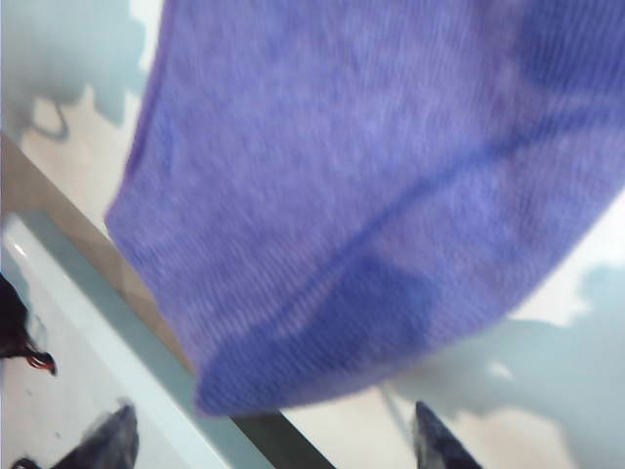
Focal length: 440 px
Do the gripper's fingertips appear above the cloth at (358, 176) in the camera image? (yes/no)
No
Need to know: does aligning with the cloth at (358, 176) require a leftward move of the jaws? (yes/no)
No
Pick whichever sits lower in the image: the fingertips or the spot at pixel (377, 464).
The spot at pixel (377, 464)
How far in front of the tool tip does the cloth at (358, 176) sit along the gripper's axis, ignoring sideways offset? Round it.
7 cm
